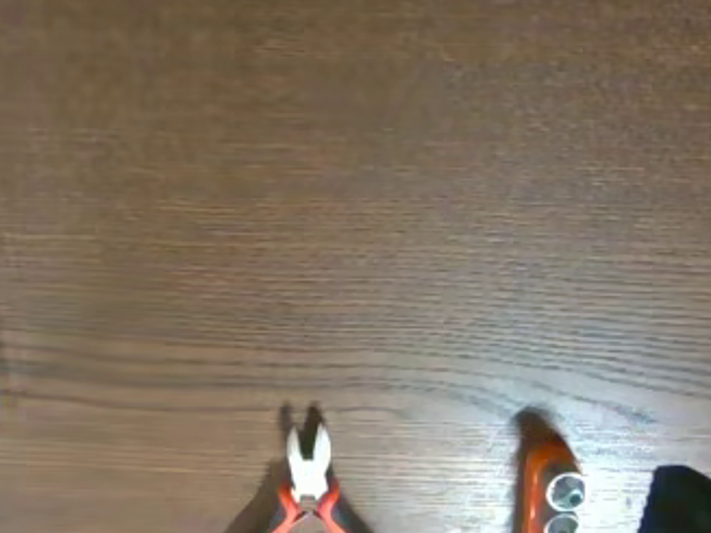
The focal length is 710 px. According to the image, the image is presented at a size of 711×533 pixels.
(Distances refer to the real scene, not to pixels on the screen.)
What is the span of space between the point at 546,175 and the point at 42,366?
20.1cm

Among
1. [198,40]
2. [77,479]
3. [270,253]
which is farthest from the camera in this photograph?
[77,479]

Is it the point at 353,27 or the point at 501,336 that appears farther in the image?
the point at 501,336

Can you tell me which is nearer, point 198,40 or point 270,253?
point 198,40

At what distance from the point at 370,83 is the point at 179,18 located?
69mm

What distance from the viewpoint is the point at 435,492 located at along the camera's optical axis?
11.40 inches

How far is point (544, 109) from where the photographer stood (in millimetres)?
247

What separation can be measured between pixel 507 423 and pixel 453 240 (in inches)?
3.05

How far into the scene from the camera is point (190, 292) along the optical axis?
0.259m

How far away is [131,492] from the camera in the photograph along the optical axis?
0.283 meters

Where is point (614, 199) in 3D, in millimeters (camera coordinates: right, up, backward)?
(91, 24, -258)

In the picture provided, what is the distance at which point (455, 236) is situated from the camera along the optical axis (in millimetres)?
258

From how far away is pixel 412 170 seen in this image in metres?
0.251

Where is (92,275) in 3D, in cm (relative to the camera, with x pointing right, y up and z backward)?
(-9.8, -0.3, -25.5)

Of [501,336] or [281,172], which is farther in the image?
[501,336]

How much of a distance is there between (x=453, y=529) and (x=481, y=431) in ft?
0.149

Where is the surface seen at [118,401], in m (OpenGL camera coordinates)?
(-0.093, -0.053, -0.271)

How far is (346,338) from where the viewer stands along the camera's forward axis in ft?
0.879

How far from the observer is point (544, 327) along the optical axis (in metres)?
0.271

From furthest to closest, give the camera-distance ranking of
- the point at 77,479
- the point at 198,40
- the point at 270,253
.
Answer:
the point at 77,479 → the point at 270,253 → the point at 198,40

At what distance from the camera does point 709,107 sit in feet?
0.820

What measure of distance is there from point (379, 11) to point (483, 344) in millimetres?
127

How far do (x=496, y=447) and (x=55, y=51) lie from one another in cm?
22.1
